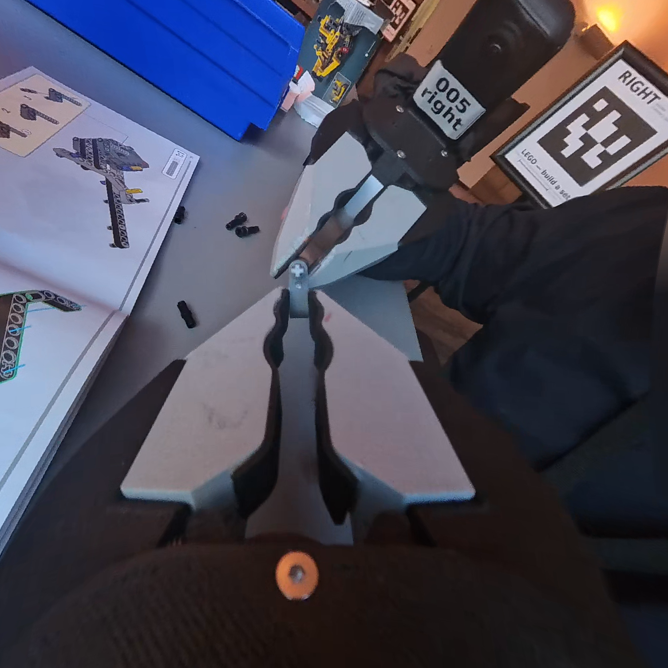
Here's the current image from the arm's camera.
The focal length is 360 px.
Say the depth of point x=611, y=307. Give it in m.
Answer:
0.293 meters
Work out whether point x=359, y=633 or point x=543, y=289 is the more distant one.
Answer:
point x=543, y=289
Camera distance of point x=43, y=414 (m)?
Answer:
0.105 meters
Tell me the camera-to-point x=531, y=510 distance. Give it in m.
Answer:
0.066 meters
